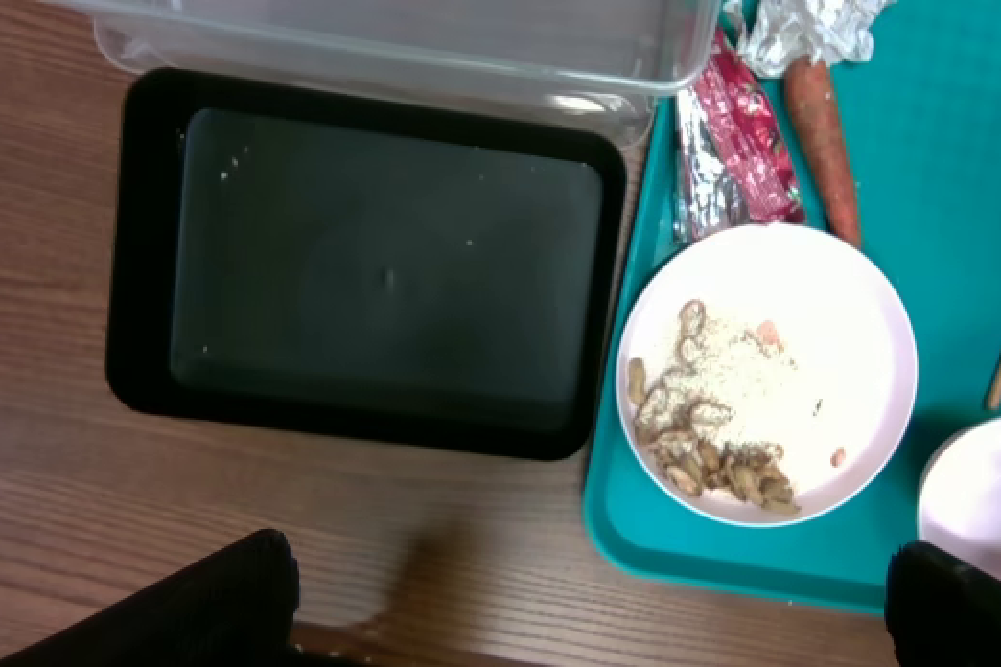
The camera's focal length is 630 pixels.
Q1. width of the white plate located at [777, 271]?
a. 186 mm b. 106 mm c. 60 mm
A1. a

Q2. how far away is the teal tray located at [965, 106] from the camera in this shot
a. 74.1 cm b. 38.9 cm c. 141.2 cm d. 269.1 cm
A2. b

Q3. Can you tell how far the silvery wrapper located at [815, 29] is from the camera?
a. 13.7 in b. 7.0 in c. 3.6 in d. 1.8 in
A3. a

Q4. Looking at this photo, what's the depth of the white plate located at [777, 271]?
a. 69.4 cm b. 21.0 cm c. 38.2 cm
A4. c

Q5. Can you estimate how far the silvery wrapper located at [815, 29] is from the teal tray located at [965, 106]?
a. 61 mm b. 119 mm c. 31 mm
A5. b

